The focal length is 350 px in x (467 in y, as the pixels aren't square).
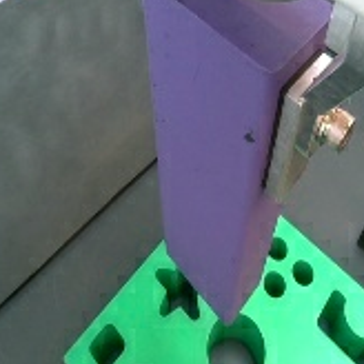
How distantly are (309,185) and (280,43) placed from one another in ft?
1.23

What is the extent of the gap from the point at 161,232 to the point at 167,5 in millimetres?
320

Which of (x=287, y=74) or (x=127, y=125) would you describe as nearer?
(x=287, y=74)

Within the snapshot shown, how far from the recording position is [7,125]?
1.275ft

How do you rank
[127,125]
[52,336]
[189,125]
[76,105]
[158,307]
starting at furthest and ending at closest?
[127,125], [76,105], [52,336], [158,307], [189,125]

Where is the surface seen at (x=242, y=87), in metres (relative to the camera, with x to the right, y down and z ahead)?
(0.021, -0.024, 0.117)

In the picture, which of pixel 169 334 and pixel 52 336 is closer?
pixel 169 334

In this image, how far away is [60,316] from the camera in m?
0.39

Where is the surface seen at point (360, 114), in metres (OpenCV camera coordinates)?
(0.275, -0.078, 0.520)

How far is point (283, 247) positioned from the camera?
1.214 ft

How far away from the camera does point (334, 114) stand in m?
0.11

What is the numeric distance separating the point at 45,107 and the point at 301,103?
1.181 feet

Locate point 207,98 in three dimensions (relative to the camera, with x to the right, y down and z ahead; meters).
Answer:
(0.010, -0.024, 0.135)

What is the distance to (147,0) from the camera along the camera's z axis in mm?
136

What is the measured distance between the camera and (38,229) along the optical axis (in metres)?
0.41

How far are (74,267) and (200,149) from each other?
0.30 m

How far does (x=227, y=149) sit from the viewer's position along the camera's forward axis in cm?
14.1

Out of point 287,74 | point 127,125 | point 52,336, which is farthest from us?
point 127,125

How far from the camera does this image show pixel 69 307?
390mm

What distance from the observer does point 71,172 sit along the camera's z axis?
0.42 m

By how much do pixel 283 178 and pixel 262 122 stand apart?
2.5cm

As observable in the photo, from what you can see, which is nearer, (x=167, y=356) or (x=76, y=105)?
(x=167, y=356)

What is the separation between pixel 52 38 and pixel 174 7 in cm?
33.4
